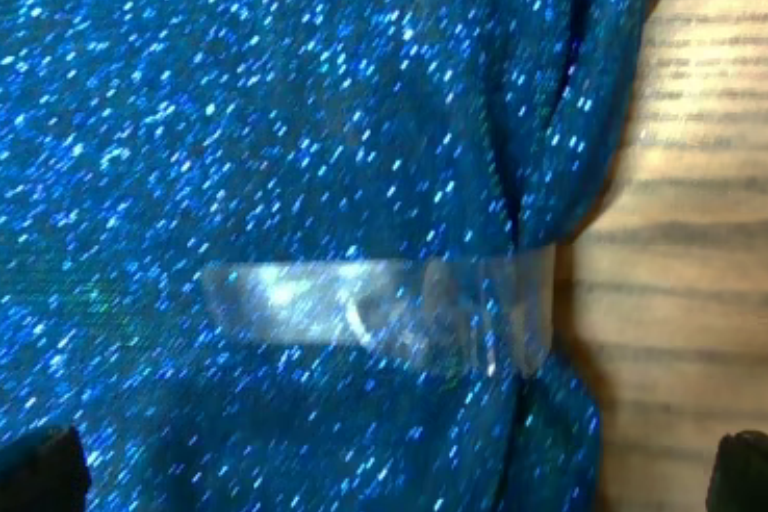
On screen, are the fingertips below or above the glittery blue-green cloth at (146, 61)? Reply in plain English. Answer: The fingertips appear below the glittery blue-green cloth at (146, 61) in the image.
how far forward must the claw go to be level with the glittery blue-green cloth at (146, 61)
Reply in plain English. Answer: The forward offset of the glittery blue-green cloth from the gripper's fingertips along the tool axis is 0.092 m.
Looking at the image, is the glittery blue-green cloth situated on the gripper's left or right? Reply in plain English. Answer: To line up with the glittery blue-green cloth, the gripper must shift left.
